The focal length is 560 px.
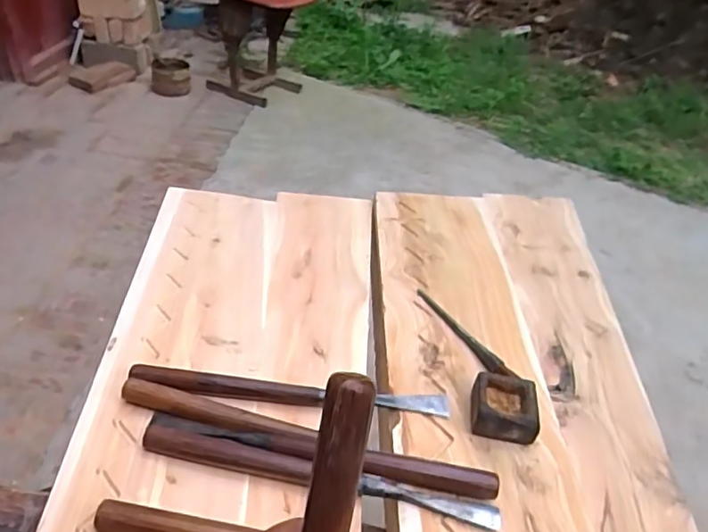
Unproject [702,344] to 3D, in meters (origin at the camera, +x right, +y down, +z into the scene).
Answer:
(0.964, 0.216, 1.548)

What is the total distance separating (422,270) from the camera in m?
0.61

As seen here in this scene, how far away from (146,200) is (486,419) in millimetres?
1517

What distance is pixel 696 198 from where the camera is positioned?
210.6 cm

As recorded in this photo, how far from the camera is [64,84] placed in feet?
7.54

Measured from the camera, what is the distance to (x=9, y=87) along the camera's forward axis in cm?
226.2

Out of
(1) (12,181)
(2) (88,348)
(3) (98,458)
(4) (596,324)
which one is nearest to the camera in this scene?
(3) (98,458)

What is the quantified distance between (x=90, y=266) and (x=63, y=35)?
1416 millimetres

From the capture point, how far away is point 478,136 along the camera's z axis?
240.5cm

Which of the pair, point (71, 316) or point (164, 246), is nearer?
point (164, 246)

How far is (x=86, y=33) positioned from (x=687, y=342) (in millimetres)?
2517

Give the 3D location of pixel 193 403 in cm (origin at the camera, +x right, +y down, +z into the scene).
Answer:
(-12.5, 10.7, 43.3)

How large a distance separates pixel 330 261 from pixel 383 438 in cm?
23.0

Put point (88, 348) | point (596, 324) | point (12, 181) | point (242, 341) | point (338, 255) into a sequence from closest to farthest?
point (242, 341)
point (596, 324)
point (338, 255)
point (88, 348)
point (12, 181)

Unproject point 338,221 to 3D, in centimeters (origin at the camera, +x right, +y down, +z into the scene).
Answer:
(-1.9, -5.5, 69.3)

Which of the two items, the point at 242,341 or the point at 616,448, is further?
the point at 242,341

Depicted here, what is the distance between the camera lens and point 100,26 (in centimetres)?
232.0

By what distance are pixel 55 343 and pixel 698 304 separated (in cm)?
175.9

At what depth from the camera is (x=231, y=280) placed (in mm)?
575

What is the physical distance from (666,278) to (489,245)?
1.42m

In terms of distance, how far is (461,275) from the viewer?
60.5cm

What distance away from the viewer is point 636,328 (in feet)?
5.06

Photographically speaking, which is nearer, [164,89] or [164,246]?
[164,246]
